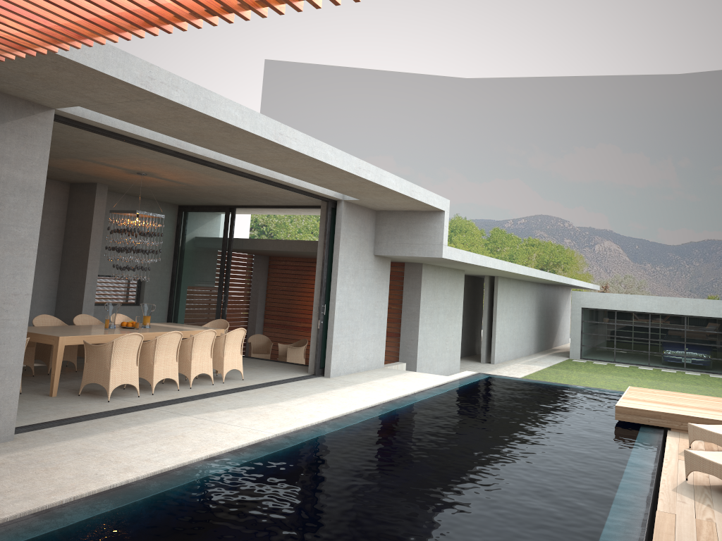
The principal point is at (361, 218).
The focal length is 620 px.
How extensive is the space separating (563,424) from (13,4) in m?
8.08

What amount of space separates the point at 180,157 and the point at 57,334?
2.83 metres

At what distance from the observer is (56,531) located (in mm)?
4024

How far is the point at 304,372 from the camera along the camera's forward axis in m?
11.6

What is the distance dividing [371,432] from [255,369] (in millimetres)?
4686

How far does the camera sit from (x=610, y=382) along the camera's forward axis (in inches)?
726

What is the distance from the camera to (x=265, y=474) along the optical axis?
5490mm

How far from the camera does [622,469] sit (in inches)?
255

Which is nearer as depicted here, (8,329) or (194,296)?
(8,329)

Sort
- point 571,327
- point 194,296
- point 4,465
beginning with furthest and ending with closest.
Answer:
1. point 571,327
2. point 194,296
3. point 4,465

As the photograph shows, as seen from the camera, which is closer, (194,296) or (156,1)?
(156,1)

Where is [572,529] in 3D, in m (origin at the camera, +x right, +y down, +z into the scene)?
(1.59, 2.34, 4.69)

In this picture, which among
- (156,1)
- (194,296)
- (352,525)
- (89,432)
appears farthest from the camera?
(194,296)

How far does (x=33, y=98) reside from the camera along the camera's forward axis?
6.00 metres

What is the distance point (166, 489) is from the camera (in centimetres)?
493

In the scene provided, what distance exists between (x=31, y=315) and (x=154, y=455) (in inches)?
269

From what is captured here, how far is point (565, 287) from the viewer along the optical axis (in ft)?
105

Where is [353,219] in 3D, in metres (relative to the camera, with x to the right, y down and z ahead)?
(-0.14, 0.02, 12.03)

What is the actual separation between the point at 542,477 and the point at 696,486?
1.51 metres

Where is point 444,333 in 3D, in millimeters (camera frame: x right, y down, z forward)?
(2235, 3086, 16664)

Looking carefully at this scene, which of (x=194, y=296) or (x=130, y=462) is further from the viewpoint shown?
(x=194, y=296)

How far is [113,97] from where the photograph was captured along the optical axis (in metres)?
5.75

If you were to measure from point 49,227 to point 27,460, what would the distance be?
711 centimetres
